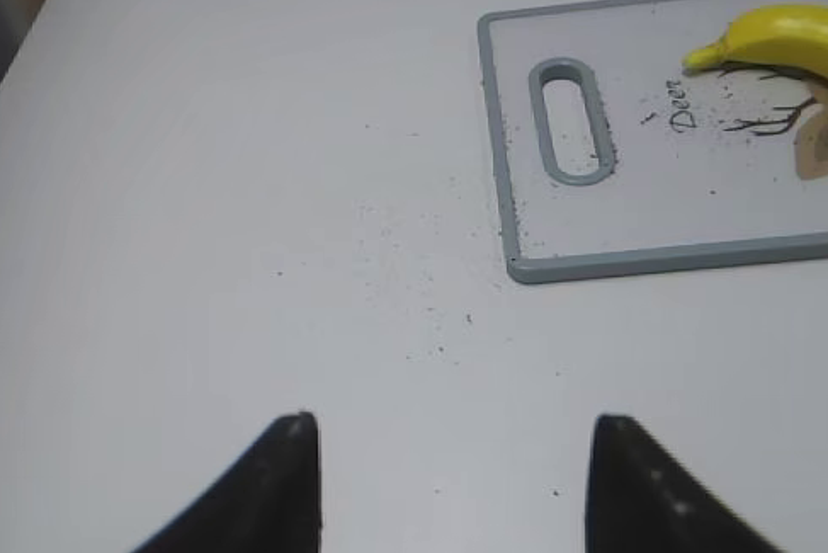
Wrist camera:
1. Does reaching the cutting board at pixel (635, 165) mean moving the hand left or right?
Right!
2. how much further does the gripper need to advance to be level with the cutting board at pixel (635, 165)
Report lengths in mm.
345 millimetres ahead.
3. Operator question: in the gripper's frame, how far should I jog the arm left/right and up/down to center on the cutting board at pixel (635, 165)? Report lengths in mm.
Go 103 millimetres to the right and 42 millimetres down.
